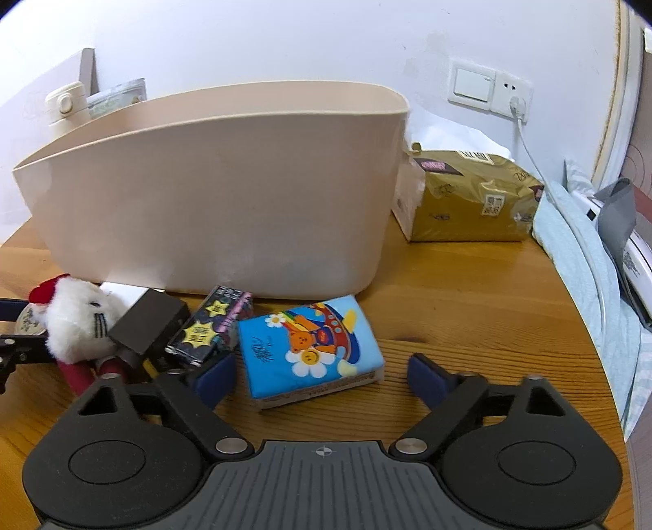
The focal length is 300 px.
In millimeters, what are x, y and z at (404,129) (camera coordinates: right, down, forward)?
(37, -73, 124)

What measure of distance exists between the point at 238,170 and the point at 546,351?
0.215 meters

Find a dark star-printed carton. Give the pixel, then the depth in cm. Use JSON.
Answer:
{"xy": [212, 326], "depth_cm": 15.0}

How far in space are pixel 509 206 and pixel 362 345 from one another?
19.1 centimetres

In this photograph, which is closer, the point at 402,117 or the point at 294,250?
the point at 402,117

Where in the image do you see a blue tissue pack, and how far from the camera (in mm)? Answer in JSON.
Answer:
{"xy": [309, 347], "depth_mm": 143}

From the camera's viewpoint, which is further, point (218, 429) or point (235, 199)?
point (235, 199)

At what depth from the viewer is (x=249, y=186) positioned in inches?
4.98

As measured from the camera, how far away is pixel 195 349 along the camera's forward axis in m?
0.138

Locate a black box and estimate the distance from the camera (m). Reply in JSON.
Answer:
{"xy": [149, 321], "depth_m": 0.140}

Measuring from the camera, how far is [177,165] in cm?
11.7

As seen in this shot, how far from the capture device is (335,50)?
0.421 meters

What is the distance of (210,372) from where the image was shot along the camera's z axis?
10.4 centimetres

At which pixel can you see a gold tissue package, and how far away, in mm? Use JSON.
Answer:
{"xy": [468, 195], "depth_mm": 215}

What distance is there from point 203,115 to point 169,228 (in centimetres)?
20.9

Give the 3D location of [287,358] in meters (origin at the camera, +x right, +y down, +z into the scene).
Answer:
(-0.017, 0.033, 0.138)

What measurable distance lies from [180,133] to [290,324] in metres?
0.104

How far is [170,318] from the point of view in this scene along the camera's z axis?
0.470 ft

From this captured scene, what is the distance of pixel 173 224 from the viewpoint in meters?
0.143

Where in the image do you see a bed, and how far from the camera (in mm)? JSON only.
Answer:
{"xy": [568, 255], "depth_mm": 245}

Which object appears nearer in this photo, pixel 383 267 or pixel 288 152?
pixel 288 152

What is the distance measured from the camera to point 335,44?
412 mm
